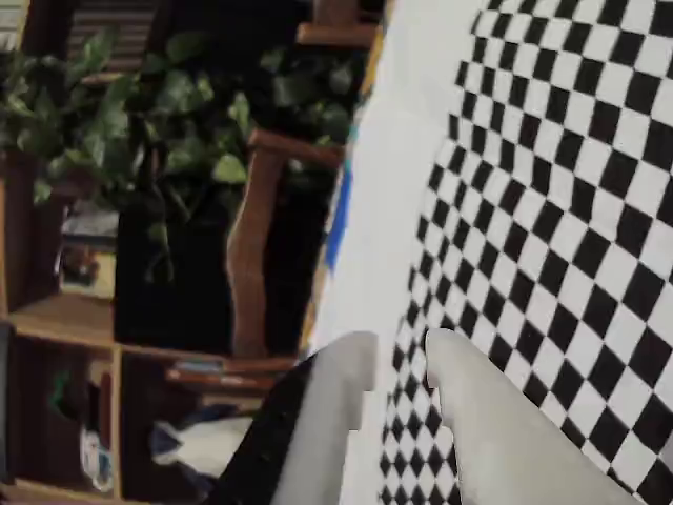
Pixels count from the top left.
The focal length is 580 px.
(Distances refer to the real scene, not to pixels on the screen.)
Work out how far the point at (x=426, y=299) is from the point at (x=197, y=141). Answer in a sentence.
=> It comes to 26.5 inches.
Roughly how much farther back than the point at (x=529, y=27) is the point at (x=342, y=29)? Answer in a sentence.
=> It's 12.7 inches farther away.
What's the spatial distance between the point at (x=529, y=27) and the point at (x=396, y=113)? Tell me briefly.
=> Around 8.1 inches.
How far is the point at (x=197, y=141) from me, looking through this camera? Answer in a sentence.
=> That's 36.9 inches.
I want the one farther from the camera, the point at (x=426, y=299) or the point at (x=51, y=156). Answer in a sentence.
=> The point at (x=51, y=156) is more distant.
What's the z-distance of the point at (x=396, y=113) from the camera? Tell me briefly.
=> Maybe 19.7 inches.
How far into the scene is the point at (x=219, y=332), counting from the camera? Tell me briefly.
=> Maybe 48.3 inches.
